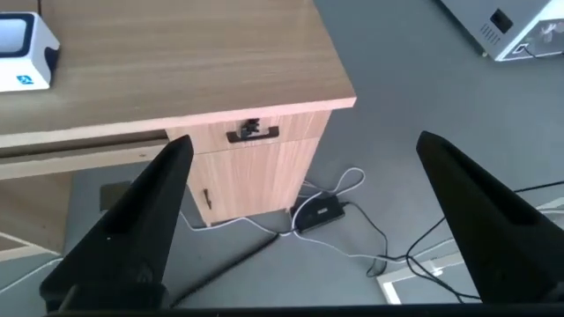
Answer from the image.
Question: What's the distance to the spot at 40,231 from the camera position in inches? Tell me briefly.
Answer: It's roughly 35.0 in from the lens.

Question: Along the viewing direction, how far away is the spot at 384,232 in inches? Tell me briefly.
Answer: That's 47.4 in.

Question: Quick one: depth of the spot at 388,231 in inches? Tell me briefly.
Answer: Maybe 47.5 in.

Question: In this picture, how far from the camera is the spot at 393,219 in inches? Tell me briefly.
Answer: The spot at 393,219 sits about 48.6 in away.

